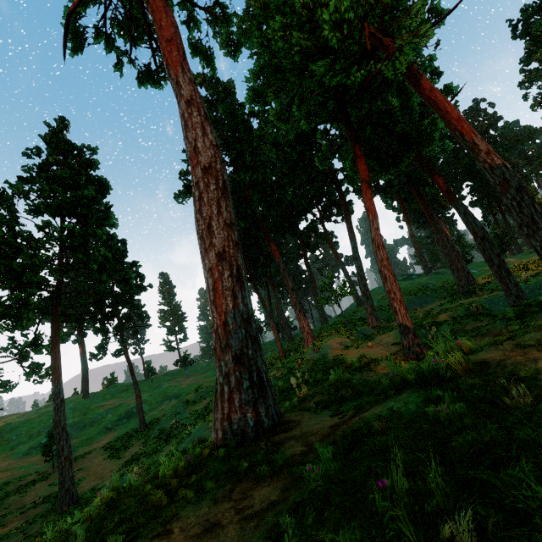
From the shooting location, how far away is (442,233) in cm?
3131

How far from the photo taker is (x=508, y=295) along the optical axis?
1180 cm

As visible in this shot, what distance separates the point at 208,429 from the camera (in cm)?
1200

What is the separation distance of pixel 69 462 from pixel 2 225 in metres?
17.8

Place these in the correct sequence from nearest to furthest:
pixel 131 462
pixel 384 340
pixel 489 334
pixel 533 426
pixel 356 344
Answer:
pixel 533 426 → pixel 489 334 → pixel 384 340 → pixel 356 344 → pixel 131 462

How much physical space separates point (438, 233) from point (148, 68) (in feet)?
96.2

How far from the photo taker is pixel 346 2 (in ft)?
22.2

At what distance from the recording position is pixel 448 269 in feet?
140

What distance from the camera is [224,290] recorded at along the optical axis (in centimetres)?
642

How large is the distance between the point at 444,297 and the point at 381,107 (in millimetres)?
23620

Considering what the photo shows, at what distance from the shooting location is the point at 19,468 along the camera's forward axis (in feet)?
90.9

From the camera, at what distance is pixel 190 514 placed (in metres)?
3.79

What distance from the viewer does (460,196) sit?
63469 mm

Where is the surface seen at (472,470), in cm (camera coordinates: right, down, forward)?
(151, 150, 204)

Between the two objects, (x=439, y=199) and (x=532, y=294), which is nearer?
(x=532, y=294)

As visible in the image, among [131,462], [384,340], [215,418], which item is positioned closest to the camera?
[215,418]

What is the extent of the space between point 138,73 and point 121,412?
40430 mm

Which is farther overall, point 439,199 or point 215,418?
point 439,199

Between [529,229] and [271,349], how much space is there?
136 ft

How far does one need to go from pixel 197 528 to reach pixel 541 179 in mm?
95661

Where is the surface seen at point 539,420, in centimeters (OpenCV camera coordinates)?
(229, 127, 231)

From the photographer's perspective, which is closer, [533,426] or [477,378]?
[533,426]

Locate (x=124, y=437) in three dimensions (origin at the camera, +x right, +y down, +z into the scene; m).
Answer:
(-16.06, 18.30, 29.80)
